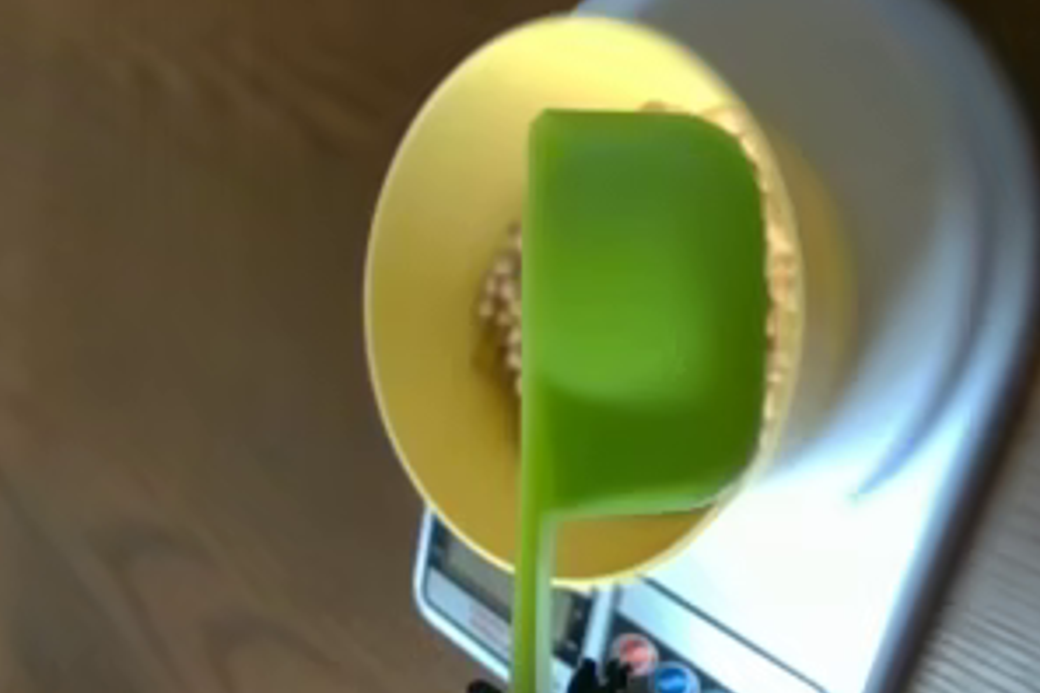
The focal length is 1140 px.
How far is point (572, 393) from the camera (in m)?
0.106
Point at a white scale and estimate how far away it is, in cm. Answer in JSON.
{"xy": [768, 628], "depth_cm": 27.7}
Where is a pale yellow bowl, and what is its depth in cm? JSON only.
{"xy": [586, 64], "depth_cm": 24.7}
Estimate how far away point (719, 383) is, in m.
0.107
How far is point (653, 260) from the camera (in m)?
0.108
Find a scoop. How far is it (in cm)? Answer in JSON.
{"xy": [642, 222], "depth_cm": 10.8}
